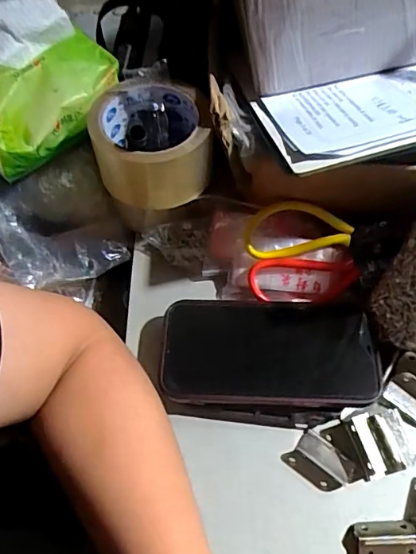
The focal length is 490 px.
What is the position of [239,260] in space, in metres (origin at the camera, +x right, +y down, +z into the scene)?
(0.026, -0.014, 0.412)

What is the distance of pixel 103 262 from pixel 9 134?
0.129m

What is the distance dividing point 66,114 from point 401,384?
34.1 cm

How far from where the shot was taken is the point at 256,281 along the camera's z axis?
0.403 metres

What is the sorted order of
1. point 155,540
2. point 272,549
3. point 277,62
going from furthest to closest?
point 277,62, point 272,549, point 155,540

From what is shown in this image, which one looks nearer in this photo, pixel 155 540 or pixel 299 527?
pixel 155 540

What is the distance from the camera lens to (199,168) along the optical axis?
38.5 cm

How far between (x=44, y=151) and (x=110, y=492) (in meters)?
0.274

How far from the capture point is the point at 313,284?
40.0 cm

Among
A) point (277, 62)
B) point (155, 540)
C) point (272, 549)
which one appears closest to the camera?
point (155, 540)

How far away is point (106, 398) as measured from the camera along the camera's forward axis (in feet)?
0.997

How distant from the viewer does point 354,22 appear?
0.343 meters

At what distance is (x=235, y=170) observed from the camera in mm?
393

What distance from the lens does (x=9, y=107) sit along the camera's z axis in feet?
1.260

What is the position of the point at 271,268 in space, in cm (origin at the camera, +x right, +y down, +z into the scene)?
(5.2, -0.7, 40.2)

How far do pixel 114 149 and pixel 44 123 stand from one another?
7.5 cm

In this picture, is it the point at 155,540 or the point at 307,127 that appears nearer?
the point at 155,540

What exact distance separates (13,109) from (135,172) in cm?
11.3

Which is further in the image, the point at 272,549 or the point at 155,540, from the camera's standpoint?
the point at 272,549

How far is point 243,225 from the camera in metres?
0.418

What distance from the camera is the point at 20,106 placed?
0.385 metres

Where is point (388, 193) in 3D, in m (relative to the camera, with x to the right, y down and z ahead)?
(0.140, -0.065, 0.378)

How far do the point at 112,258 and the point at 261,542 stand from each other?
25.8cm
